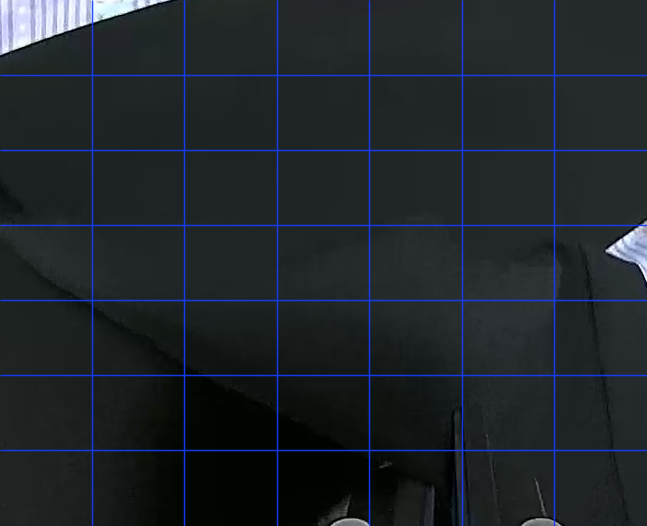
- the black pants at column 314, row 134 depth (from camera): 25 centimeters
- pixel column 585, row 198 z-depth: 27 centimeters
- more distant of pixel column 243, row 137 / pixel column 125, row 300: pixel column 243, row 137
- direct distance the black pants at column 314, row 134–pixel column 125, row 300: 11 centimeters
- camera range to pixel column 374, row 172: 25 centimeters
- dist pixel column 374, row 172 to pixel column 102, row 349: 14 centimeters
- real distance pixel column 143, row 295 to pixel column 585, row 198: 22 centimeters
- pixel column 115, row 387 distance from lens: 20 centimeters
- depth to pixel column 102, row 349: 20 centimeters
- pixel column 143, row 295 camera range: 20 centimeters
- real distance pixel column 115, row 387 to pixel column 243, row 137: 12 centimeters
